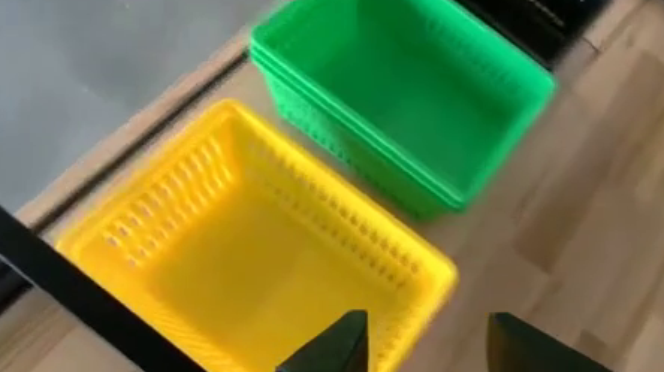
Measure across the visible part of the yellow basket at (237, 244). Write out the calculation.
Real size ≈ 15.1 cm
Edge pixels: (139, 172), (395, 366)
Size in the image = √((395 − 139)² + (366 − 172)²) = 321 px
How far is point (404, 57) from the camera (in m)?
0.360
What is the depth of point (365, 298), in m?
0.289
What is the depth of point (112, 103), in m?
1.245
